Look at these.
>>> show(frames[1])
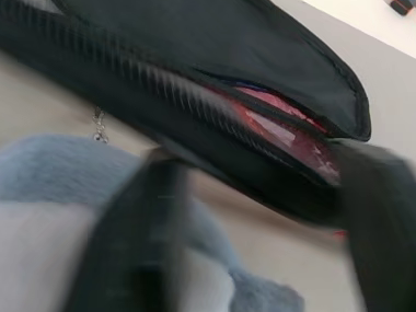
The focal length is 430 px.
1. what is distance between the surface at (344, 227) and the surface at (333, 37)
35.0 centimetres
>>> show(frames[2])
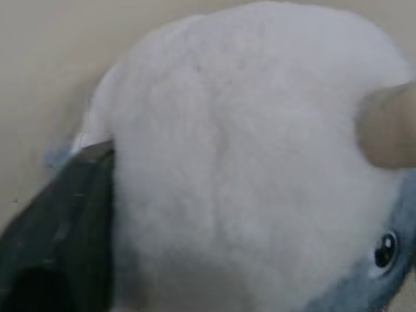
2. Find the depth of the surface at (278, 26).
8.2 centimetres
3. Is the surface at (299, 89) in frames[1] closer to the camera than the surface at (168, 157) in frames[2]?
No
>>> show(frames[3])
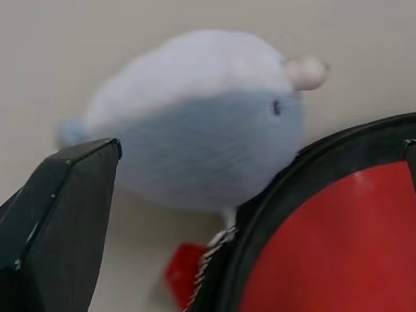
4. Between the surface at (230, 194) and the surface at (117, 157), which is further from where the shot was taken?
The surface at (230, 194)
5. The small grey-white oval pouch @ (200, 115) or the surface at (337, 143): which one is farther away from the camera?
The surface at (337, 143)
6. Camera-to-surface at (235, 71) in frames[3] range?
14.3 centimetres
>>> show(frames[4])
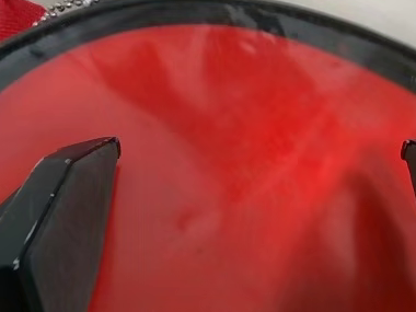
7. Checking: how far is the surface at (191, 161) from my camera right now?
11.9 centimetres
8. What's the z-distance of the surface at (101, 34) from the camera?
14.0 centimetres
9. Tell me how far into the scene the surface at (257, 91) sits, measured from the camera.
13.4 centimetres
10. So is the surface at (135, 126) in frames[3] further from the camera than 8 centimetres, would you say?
Yes
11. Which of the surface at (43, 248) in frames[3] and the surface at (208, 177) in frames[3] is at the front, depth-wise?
The surface at (43, 248) in frames[3]
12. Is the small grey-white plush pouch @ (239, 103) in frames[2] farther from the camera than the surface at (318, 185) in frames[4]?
No
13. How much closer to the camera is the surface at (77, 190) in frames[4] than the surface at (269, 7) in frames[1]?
28.7 centimetres
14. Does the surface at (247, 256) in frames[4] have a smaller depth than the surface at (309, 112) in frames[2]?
No
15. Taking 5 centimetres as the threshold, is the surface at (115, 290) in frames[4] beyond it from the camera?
Yes
